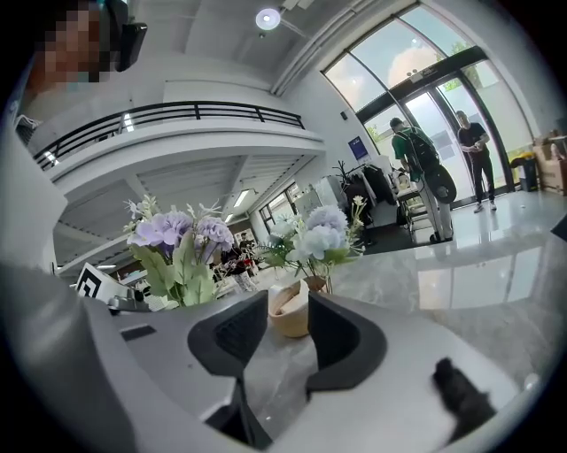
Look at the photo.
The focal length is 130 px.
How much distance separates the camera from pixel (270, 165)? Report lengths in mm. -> About 3576 mm from the camera.
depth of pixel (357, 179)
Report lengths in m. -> The depth is 2.539 m.
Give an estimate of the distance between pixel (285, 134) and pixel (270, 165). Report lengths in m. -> Straight line: 1.207 m.
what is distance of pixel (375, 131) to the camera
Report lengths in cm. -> Looks like 241.1 cm.
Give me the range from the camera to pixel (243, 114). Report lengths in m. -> About 2.314 m.
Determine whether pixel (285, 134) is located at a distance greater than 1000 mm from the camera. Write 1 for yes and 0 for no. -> 1
